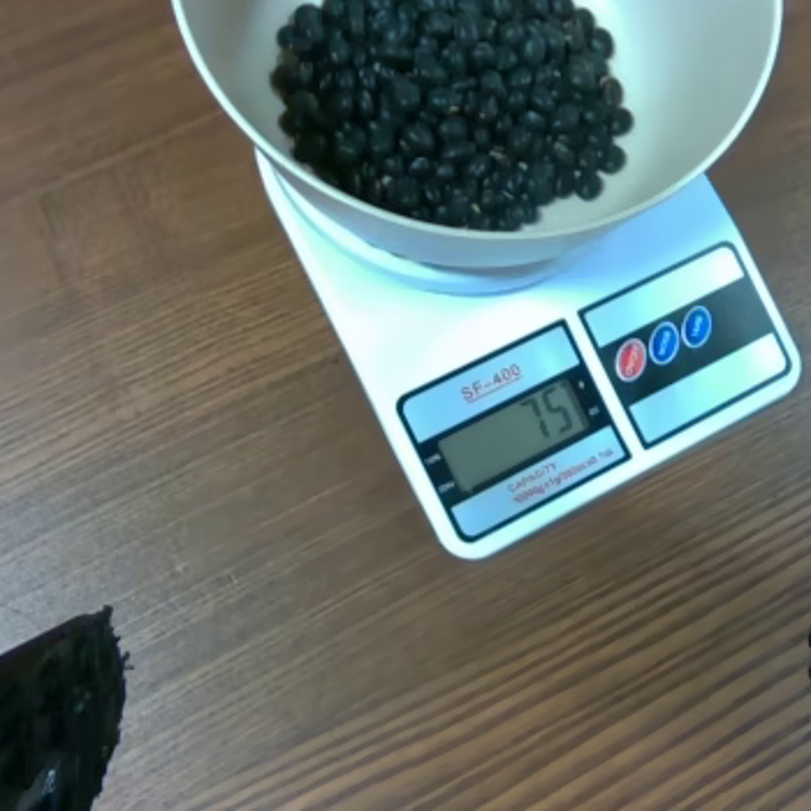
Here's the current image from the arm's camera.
how far from the white bowl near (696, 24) are the gripper tips right now
=> Close to 22.4 centimetres.
Would the display remain out ahead of the end effector after it moves 10 centimetres forward? True or false?
=> true
Compute the distance along the gripper's forward axis from the finger tips to the white scale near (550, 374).
=> 17.2 centimetres ahead.
pointing line of jaws within 3 centimetres of the white scale
True or false?
=> false
Which side of the fingers is the display on, and how far over?
=> Approximately 1.9 centimetres right.
